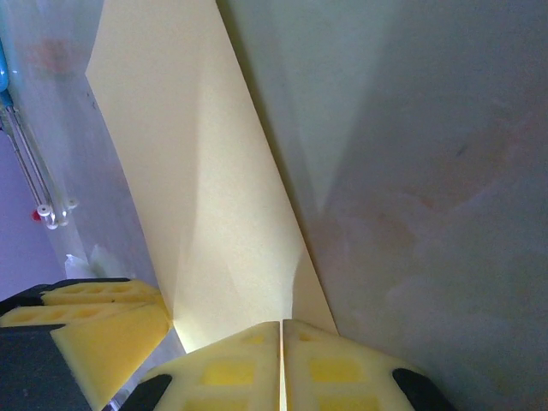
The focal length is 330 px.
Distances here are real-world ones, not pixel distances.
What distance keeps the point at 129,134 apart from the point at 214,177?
6.2 cm

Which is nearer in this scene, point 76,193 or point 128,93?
point 128,93

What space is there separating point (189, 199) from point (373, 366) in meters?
0.078

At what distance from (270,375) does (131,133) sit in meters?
0.113

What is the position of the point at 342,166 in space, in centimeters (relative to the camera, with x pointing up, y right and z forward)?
(0.8, 1.3, 6.4)

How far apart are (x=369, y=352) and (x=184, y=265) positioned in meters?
0.089

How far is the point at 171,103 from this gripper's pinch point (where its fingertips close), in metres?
0.078

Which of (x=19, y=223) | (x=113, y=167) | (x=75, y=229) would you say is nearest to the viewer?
(x=113, y=167)

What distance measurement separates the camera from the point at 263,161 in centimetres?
8.0

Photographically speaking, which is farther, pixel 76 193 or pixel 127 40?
pixel 76 193

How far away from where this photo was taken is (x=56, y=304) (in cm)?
15.5

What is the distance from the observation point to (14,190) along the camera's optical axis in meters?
0.590

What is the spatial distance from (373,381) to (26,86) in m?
0.338

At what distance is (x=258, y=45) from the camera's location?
0.070 metres

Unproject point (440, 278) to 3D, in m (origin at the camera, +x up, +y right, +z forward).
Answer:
(-0.012, 0.028, 0.056)

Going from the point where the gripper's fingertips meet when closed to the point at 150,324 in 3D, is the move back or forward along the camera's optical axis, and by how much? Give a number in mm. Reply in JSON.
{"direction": "forward", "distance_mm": 47}

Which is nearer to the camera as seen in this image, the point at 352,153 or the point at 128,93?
the point at 352,153

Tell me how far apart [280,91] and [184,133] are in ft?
0.149

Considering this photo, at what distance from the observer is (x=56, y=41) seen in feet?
0.572

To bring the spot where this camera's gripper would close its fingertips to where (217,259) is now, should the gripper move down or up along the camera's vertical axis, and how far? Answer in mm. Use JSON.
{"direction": "up", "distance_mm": 18}

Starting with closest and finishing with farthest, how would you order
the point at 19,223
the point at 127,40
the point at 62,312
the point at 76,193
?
the point at 127,40, the point at 62,312, the point at 76,193, the point at 19,223

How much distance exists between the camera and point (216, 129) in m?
0.091

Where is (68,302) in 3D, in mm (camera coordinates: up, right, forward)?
(-45, -98, 155)

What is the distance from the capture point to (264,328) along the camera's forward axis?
0.085 m

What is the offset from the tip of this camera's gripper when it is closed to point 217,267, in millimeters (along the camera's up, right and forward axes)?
(15, -22, 23)

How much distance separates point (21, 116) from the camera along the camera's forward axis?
346 millimetres

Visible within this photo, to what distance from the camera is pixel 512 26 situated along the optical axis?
3.9 cm
